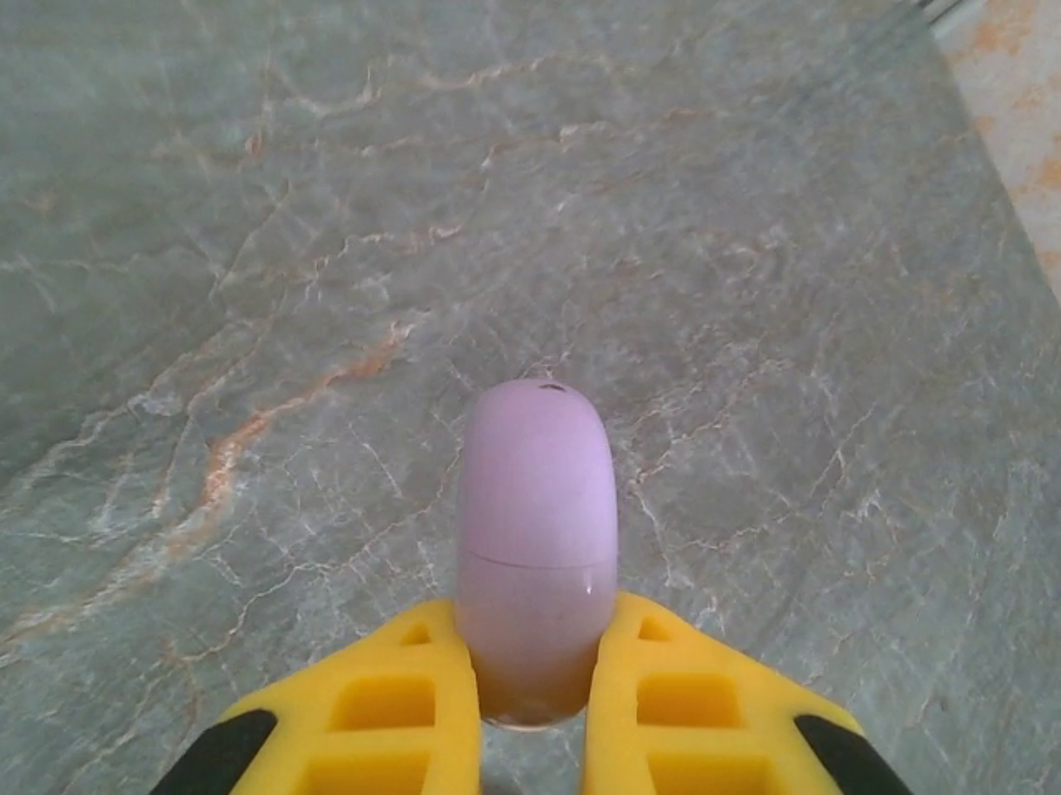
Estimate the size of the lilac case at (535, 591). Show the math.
Actual size ≈ 4.5 cm
Opposite edges: (533, 724), (540, 378)
Size in the image = √((540 − 533)² + (724 − 378)²) = 346 px
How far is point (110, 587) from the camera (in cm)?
17.4
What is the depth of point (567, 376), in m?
0.27
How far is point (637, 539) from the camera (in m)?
0.26
